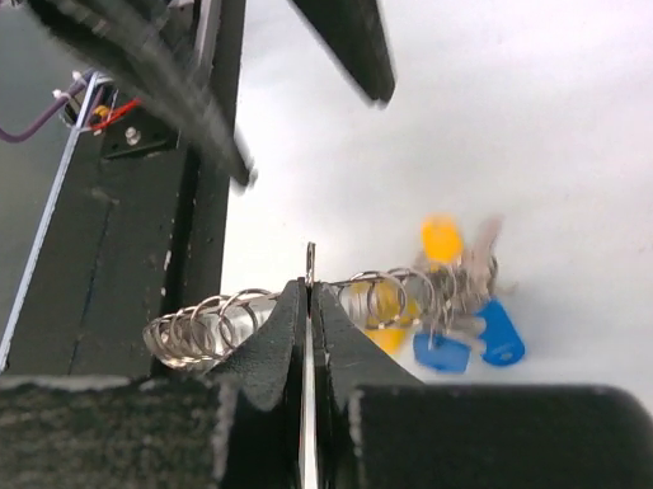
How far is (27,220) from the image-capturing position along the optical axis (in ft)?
1.365

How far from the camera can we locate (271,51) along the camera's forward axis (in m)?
0.446

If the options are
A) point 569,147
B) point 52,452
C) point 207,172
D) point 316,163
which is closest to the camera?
point 52,452

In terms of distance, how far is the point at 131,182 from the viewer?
39.9 centimetres

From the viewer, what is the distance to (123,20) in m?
0.108

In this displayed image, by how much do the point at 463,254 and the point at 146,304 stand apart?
0.209 m

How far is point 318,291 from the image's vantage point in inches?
5.19

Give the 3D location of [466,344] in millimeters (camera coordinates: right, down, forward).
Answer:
(72, 52, 259)

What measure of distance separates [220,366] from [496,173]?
271 mm

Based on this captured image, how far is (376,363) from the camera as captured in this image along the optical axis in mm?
85

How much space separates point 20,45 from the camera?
1.926 ft

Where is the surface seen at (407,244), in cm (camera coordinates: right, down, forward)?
(4.9, 0.0, 30.6)

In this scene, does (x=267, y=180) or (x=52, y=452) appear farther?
(x=267, y=180)

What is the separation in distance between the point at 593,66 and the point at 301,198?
21.9 cm

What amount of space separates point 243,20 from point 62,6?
38.4 cm

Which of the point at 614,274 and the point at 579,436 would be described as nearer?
the point at 579,436

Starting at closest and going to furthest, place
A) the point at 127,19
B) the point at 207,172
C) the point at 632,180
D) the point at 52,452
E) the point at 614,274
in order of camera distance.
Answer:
the point at 52,452 → the point at 127,19 → the point at 614,274 → the point at 632,180 → the point at 207,172

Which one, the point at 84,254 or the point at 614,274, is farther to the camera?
the point at 84,254

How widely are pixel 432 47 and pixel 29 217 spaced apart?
14.32 inches

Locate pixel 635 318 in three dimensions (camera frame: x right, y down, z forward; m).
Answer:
(0.155, 0.037, 0.250)

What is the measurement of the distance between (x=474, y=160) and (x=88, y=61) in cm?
24.8

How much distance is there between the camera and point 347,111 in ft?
1.246

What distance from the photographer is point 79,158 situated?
1.425 ft
